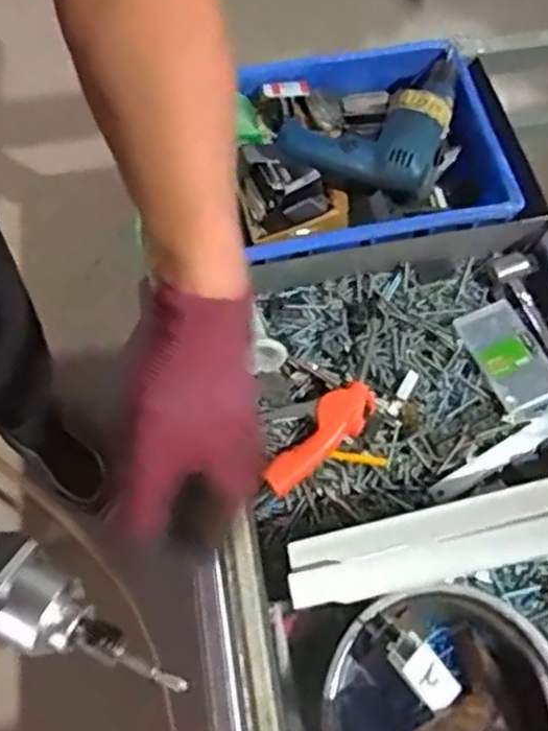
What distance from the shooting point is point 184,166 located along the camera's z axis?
35.0 cm

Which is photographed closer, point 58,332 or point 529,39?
point 529,39

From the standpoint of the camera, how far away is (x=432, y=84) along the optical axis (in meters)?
0.795

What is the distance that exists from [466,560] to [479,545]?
0.018 metres

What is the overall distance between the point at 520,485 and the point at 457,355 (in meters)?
0.174

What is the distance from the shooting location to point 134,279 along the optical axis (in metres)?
1.441

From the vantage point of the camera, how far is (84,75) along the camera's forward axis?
14.53 inches

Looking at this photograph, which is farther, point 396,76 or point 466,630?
point 396,76

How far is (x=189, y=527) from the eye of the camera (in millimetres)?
408

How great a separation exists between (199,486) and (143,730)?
0.790 m

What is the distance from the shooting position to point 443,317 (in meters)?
0.803

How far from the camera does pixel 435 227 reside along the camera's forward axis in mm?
740

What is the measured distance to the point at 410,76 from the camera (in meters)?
0.852

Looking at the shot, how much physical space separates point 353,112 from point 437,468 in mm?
438

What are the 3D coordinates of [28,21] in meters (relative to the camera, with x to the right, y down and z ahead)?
(-0.446, -0.624, 1.146)

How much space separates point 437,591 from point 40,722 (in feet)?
2.286

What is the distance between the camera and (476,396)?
768mm

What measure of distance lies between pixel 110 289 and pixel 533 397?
0.943m

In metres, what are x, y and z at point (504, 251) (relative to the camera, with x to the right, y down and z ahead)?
(0.285, -0.147, 0.829)

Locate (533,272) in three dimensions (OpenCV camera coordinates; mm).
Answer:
(315, -119, 817)

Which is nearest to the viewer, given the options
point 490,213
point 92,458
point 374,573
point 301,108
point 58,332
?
point 374,573

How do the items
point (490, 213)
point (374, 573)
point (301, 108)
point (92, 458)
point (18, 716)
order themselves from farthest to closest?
point (92, 458) > point (18, 716) > point (301, 108) > point (490, 213) > point (374, 573)

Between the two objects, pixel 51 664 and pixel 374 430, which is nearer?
pixel 374 430
